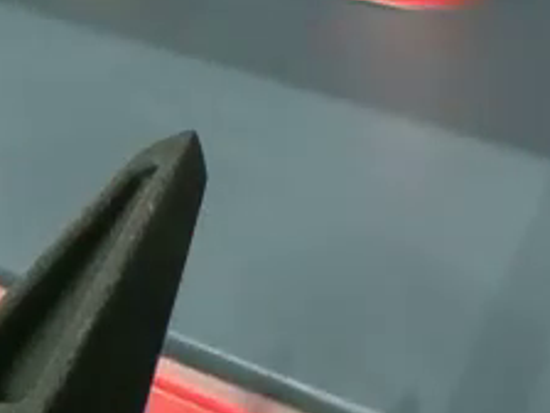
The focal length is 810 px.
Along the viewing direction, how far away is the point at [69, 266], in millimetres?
It's about 101 millimetres away.
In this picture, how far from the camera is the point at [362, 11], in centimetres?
Close to 34.8 centimetres.
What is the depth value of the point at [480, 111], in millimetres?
Roughly 291 millimetres.
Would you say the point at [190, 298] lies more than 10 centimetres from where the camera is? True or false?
true
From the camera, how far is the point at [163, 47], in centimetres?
I'd say 34.9 centimetres.
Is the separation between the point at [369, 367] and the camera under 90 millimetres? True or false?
false
